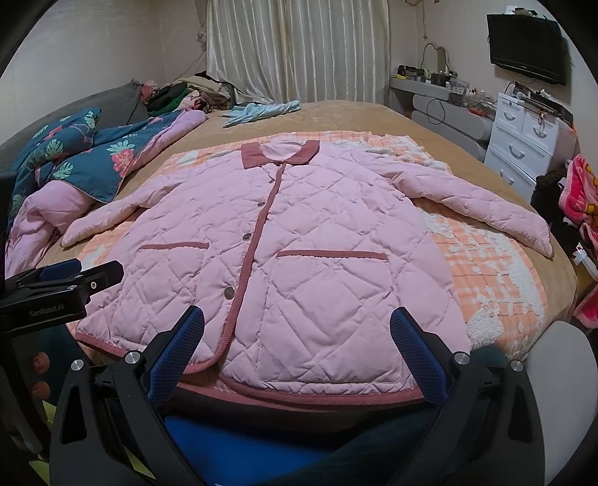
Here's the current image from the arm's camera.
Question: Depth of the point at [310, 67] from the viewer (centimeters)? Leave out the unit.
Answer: 214

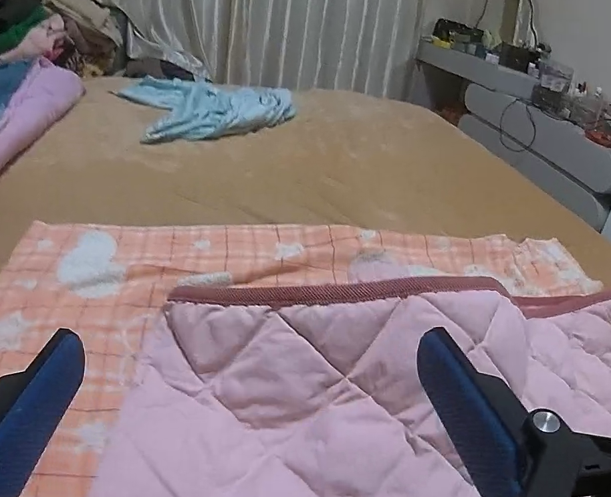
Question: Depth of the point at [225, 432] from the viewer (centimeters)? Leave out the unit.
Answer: 25

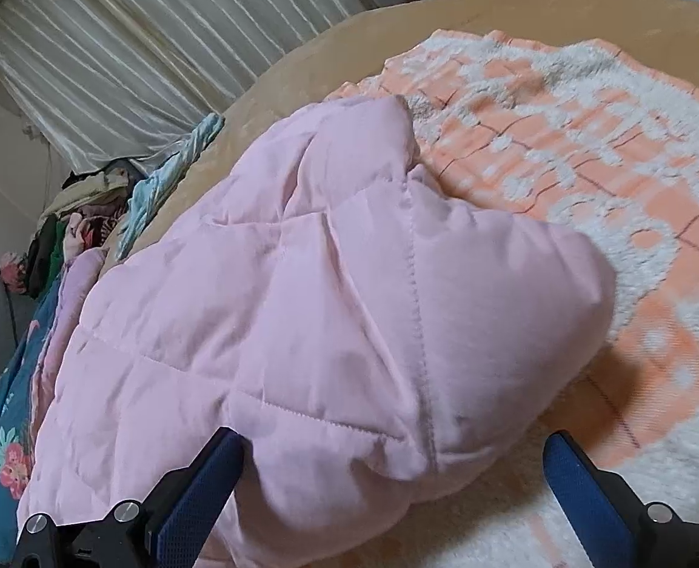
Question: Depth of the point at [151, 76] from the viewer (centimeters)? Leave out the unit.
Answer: 192

